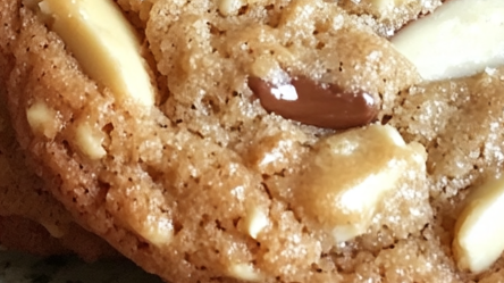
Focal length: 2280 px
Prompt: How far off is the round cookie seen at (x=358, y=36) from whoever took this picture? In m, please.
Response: 0.240 metres

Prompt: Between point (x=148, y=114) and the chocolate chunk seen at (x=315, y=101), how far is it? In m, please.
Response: 0.017 metres

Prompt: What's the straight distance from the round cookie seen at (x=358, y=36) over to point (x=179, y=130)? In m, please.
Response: 0.022 metres

